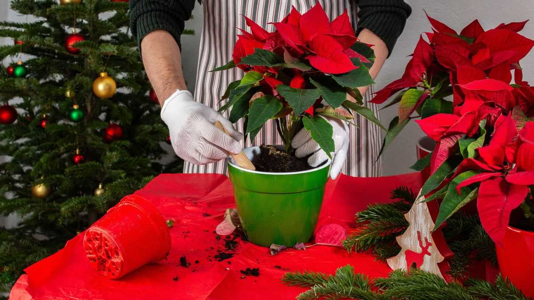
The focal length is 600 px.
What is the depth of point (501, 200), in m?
0.806
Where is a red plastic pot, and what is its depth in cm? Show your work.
Location: (127, 238)
Edge pixels: (90, 261), (162, 216)
Size in the image = √((162 - 90)² + (261 - 216)²) = 85 px
Physical size ≈ 13.9 cm
Depth = focal length · physical size / size in the image = 600 · 13.9 / 85 = 98.1 cm
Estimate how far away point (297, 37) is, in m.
1.001
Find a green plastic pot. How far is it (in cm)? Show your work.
Location: (278, 202)
Edge pixels: (234, 190), (318, 212)
Size in the image = √((318 - 234)² + (212 - 190)²) = 87 px
Physical size ≈ 15.9 cm
Depth = focal length · physical size / size in the image = 600 · 15.9 / 87 = 109.7 cm
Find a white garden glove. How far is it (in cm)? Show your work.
Location: (197, 130)
Edge pixels: (164, 102), (227, 156)
Size in the image = √((227 - 164)² + (156 - 102)²) = 83 px
Physical size ≈ 17.4 cm
Depth = focal length · physical size / size in the image = 600 · 17.4 / 83 = 125.8 cm
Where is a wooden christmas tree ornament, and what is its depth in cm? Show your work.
Location: (421, 243)
Edge pixels: (418, 194), (424, 270)
Size in the image = √((424 - 418)² + (270 - 194)²) = 76 px
Physical size ≈ 12.3 cm
Depth = focal length · physical size / size in the image = 600 · 12.3 / 76 = 97.1 cm
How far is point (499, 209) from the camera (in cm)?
80.1
